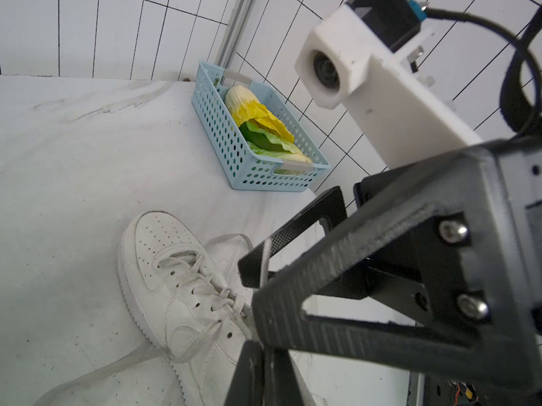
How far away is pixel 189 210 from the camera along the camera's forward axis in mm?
362

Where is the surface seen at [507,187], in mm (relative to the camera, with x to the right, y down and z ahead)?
(59, -4, 70)

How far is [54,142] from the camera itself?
0.31 metres

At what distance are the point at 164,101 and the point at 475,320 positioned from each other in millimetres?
549

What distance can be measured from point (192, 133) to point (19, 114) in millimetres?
249

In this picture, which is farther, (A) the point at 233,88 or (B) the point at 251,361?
(A) the point at 233,88

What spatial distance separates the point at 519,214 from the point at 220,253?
311 millimetres

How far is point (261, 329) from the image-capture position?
0.275 ft

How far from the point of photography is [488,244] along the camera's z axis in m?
0.07

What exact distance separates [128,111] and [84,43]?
5.04 inches

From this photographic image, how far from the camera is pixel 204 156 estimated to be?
458 millimetres

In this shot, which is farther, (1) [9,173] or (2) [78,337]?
(1) [9,173]

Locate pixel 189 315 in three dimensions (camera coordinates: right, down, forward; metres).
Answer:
(-0.064, 0.083, 0.197)

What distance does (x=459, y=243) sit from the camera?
75 mm

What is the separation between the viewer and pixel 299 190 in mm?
556

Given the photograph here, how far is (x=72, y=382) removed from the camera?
0.623ft

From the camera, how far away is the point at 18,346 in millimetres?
184

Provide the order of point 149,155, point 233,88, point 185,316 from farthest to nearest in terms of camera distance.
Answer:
point 233,88 > point 149,155 > point 185,316

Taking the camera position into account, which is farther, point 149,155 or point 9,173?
point 149,155

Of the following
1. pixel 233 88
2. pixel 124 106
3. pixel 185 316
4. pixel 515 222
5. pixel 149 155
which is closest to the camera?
pixel 515 222

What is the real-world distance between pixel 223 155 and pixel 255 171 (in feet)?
0.23

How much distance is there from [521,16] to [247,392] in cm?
59.5

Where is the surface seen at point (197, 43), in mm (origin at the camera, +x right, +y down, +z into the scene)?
(-172, -349, 589)
